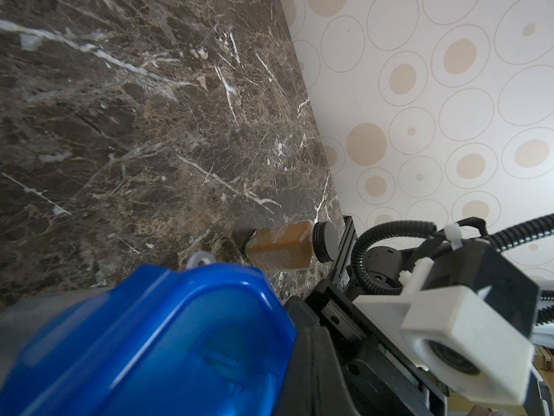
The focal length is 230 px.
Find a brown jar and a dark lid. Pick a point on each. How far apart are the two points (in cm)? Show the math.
Brown jar: pixel (282, 247), depth ≈ 26.2 cm
Dark lid: pixel (325, 237), depth ≈ 24.9 cm
Offset across the image ≈ 5.0 cm
Depth offset = 26.2 − 24.9 = 1.3 cm
Total distance = √(offset across the image² + depth offset²) = √(5.0² + 1.3²) = 5.2 cm
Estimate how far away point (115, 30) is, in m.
0.192
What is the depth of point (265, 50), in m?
0.403
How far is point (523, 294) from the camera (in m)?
0.088
